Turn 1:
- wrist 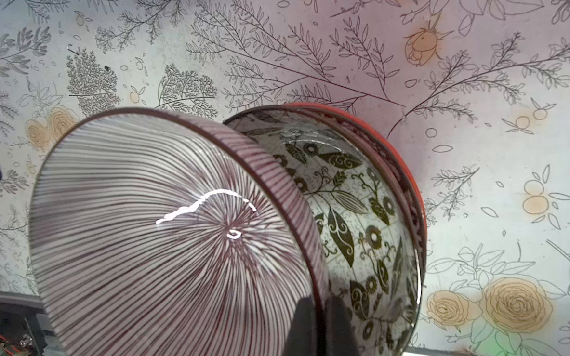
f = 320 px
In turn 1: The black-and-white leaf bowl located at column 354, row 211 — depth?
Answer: Approx. 0.165 m.
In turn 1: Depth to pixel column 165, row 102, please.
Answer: Approx. 0.263 m.
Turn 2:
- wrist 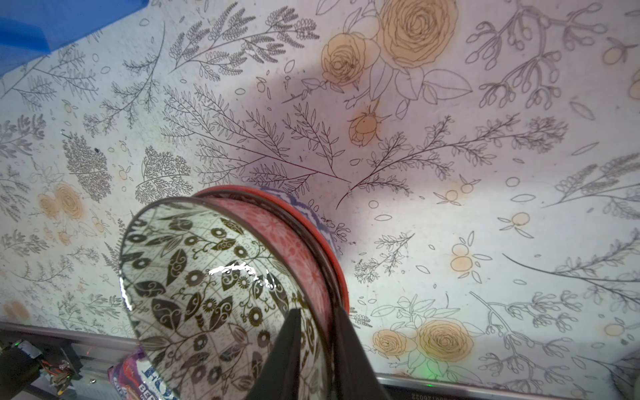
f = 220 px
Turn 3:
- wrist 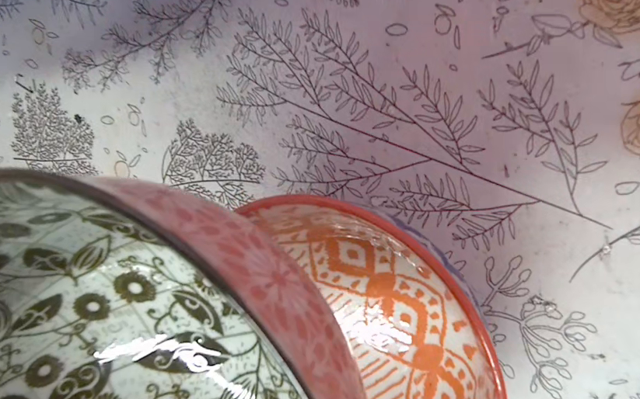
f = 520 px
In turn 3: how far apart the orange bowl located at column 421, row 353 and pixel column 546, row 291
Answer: Approx. 0.050 m.
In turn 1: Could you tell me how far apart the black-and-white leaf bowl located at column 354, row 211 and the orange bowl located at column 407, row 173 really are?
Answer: Approx. 0.037 m.
